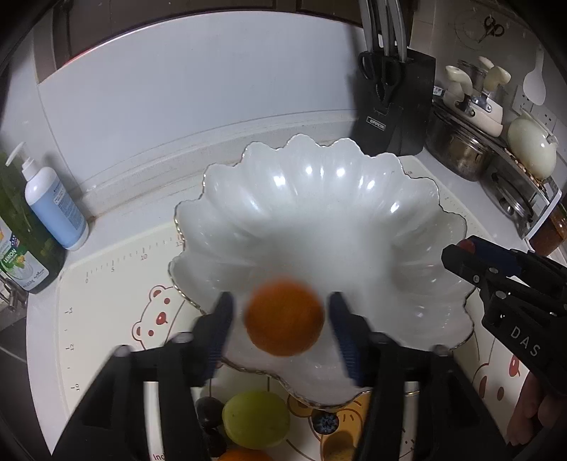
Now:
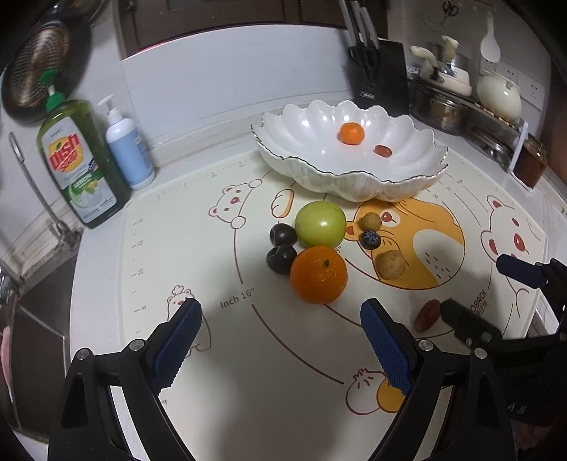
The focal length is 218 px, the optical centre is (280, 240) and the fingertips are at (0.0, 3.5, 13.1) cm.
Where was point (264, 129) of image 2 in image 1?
[202, 204]
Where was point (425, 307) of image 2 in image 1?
out of view
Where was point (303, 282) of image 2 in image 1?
out of view
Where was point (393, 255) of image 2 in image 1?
[342, 459]
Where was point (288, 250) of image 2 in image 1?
[212, 445]
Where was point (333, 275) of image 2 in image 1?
out of view
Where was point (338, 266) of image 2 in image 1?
out of view
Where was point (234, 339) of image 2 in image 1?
out of view
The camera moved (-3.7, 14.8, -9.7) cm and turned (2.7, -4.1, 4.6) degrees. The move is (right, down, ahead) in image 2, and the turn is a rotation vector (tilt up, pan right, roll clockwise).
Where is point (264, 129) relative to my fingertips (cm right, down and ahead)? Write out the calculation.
Match in image 1: (202, 204)
Lens distortion: too large to triangulate
Depth by eye ≈ 30.2 cm
Right of the camera ≈ -2.5 cm
Down from the camera ≈ -17.0 cm
Offset = (right, down, depth) - fingertips = (-2.5, -17.0, 30.2) - (0.0, 3.5, 13.1) = (-2.5, -20.5, 17.1) cm
Between the fingers? no
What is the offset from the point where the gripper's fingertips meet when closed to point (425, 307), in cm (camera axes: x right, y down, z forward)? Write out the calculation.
Match in image 1: out of view, so can't triangulate
Depth by eye ≈ 15.2 cm
Right of the camera ≈ 12.5 cm
Down from the camera ≈ 5.7 cm
Offset = (right, down, depth) - fingertips = (12.5, 5.7, 15.2) - (0.0, 3.5, 13.1) = (12.5, 2.2, 2.1) cm
Between the fingers? no
